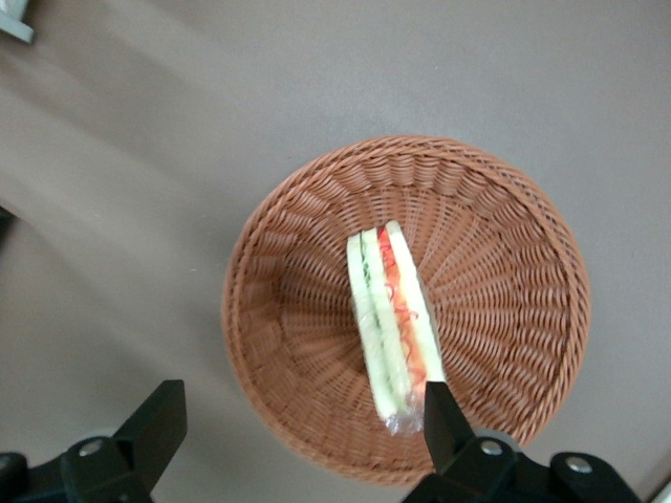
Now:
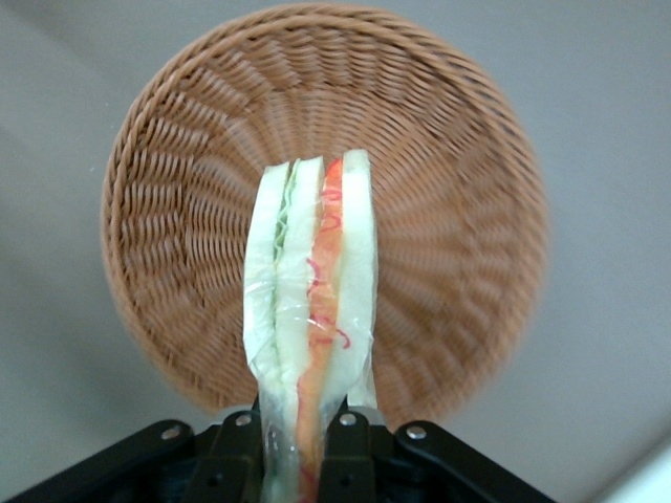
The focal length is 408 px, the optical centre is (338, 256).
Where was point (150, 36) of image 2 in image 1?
[238, 158]
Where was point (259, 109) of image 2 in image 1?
[337, 210]
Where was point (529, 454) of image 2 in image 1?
hidden
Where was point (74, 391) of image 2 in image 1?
[186, 461]
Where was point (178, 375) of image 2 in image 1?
[296, 438]
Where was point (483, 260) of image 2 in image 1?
[535, 313]
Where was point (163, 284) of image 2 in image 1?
[270, 362]
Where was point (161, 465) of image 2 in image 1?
on the gripper
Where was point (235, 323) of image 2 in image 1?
[330, 386]
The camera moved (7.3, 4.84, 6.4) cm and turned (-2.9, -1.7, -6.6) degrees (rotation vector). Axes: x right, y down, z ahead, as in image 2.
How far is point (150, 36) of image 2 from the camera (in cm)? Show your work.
Match in image 1: (238, 158)
Lens distortion: small
With the camera's turn undone = (238, 158) rotated by (2.9, 1.7, 6.6) degrees = (263, 126)
Disparity in x = 263 - 150 = 113 px
Pixels from centre = 263 - 338 = -75 px
Depth = (focal length * move right - pixels from centre * move ahead) / disparity = (408 * 7.3 - (-75) * 6.4) / 113 = (2978.4 - (-480)) / 113 = 3458.4 / 113 = 30.6 cm
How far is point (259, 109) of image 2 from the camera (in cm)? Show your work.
Match in image 1: (337, 210)
Lens distortion: small
With the camera's turn undone = (337, 210) rotated by (2.9, 1.7, 6.6) degrees = (356, 190)
Disparity in x = 356 - 259 = 97 px
Pixels from centre = 356 - 338 = 18 px
Depth = (focal length * move right - pixels from centre * move ahead) / disparity = (408 * 7.3 - 18 * 6.4) / 97 = (2978.4 - 115.2) / 97 = 2863.2 / 97 = 29.5 cm
